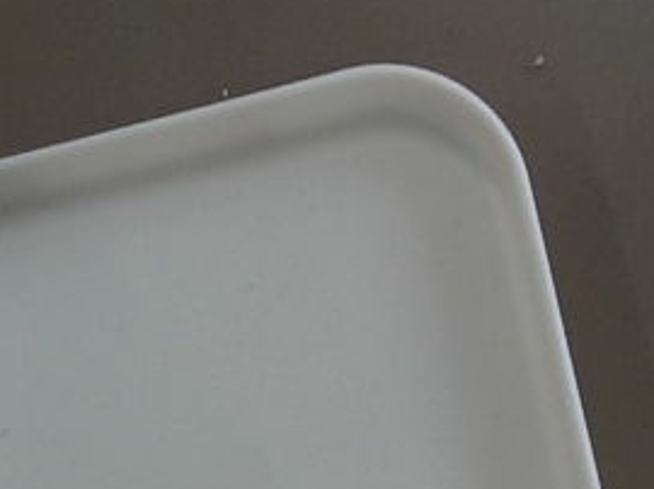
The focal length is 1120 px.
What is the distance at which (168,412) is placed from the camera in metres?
0.27

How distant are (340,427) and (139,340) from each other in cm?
5.3

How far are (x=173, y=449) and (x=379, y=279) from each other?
0.205 ft

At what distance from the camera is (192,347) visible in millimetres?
269

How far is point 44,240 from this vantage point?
28.2 centimetres

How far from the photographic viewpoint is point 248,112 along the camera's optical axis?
0.891ft

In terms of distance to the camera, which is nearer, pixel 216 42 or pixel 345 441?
pixel 345 441

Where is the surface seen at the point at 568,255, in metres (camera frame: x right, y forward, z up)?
(0.055, 0.253, -0.002)

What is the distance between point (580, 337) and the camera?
250 mm

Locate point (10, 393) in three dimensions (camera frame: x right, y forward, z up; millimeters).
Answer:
(-76, 278, -36)

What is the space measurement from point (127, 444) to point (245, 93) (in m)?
0.09

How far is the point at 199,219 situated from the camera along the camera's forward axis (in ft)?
0.90

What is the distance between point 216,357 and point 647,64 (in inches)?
4.82

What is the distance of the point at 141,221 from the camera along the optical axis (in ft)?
0.91

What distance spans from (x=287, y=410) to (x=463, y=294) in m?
0.05

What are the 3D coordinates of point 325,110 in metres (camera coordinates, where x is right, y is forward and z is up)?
(0.000, 0.267, 0.032)

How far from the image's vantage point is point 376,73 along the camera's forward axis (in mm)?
263

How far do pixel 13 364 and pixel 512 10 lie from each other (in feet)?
0.48

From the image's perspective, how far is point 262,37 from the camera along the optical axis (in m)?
0.28

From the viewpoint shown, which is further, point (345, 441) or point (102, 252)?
point (102, 252)
